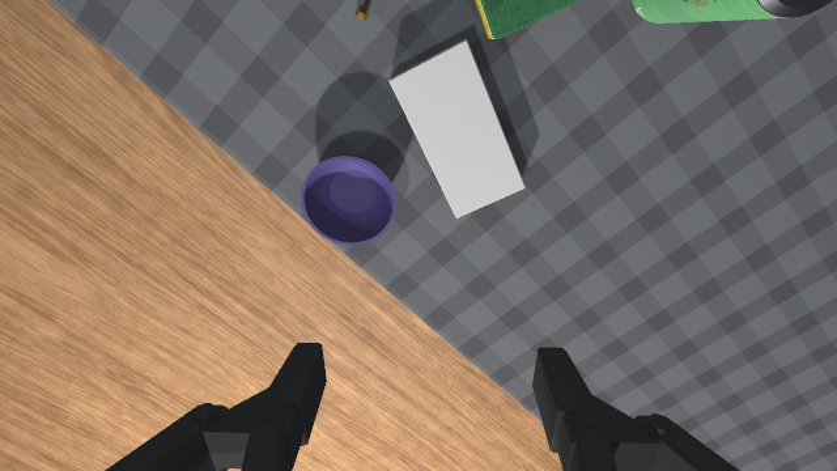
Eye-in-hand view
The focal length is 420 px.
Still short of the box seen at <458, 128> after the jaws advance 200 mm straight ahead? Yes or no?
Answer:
yes
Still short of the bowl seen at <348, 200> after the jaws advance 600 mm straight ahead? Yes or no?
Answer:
no
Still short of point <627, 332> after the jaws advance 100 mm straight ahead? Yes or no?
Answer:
yes
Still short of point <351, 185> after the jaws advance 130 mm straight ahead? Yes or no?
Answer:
yes
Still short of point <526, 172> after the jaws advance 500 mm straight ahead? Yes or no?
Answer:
no
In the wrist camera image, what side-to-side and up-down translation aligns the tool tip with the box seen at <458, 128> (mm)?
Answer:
21 mm to the right, 18 mm up
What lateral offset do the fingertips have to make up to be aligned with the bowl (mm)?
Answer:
76 mm to the left
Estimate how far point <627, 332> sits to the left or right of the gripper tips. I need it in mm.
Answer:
216 mm to the right
